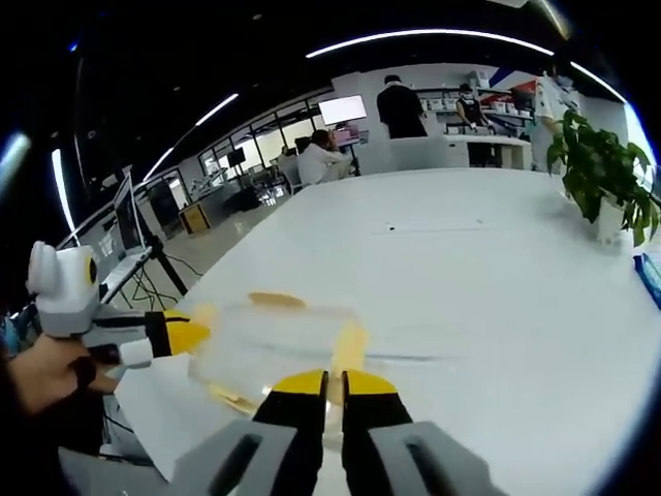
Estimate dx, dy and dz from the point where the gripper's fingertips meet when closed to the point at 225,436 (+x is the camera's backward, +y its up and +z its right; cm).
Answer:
(8.1, 0.1, -4.5)

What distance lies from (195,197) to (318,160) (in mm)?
3691

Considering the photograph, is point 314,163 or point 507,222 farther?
point 314,163

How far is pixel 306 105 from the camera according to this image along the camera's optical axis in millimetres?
4221

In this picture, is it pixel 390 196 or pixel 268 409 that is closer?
pixel 268 409

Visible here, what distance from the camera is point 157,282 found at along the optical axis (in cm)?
252.0

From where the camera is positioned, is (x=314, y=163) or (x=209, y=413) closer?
(x=209, y=413)

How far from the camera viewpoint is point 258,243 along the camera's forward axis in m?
0.62

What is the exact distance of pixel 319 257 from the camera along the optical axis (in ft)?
1.46

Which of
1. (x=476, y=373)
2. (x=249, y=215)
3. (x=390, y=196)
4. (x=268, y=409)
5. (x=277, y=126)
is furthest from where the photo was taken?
(x=277, y=126)

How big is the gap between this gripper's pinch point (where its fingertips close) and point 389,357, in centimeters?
11.9

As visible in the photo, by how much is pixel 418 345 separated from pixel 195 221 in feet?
15.84

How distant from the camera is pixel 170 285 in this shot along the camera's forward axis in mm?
2274

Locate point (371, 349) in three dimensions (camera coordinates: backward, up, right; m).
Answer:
(-0.238, -0.100, 0.046)

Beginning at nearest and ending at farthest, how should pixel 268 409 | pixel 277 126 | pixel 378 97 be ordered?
pixel 268 409 < pixel 378 97 < pixel 277 126

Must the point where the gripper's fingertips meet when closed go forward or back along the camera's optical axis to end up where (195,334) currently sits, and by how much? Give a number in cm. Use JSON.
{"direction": "forward", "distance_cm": 3.8}

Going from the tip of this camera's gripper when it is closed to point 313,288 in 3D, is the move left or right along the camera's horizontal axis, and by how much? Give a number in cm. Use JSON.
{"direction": "left", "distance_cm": 4.3}

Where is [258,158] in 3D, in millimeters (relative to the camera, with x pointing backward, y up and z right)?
(-5027, 2782, -1938)

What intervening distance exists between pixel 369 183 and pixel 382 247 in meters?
0.54

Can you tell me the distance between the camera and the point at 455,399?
15.5 cm

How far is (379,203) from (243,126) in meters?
5.77

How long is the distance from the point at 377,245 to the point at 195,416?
0.43m

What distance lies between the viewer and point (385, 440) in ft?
0.16

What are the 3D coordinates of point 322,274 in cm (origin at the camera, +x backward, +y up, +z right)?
(-39.2, -1.9, -1.7)

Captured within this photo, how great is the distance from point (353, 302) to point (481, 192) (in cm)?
54.9

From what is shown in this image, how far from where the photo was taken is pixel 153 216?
411.4 cm

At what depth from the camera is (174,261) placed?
10.080ft
